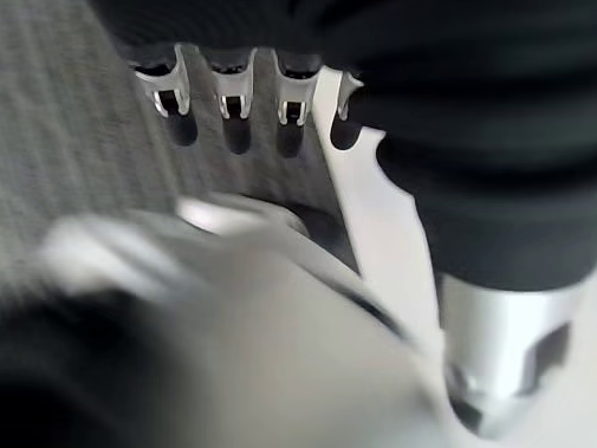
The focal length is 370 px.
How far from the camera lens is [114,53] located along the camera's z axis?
611mm

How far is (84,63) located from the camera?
611 millimetres

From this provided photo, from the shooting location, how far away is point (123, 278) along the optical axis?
8.13 inches

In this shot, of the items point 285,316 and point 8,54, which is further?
point 8,54

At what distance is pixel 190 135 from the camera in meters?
0.169

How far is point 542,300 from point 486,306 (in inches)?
0.40

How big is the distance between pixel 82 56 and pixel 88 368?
0.623m

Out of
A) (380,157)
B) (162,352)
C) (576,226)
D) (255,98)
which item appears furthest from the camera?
(255,98)

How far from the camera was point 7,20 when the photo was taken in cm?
60.9

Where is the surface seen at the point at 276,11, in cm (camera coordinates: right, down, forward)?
(-0.4, -4.0, 7.0)

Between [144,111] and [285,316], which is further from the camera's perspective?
[144,111]

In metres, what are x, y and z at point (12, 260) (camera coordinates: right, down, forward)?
(-0.482, 0.062, 0.619)

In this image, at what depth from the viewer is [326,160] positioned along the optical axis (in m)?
0.613

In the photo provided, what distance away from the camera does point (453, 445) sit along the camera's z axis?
17.9 cm

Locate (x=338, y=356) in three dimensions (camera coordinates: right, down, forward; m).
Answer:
(0.021, 0.068, 0.189)

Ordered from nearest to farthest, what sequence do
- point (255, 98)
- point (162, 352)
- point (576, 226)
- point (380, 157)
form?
1. point (576, 226)
2. point (380, 157)
3. point (162, 352)
4. point (255, 98)

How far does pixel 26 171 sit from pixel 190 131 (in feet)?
1.987

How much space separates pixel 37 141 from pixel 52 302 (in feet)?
1.774

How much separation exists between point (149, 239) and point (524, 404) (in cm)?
21.1

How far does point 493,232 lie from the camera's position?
0.211 ft

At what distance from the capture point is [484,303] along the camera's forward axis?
7.4 cm

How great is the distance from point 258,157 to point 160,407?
487mm
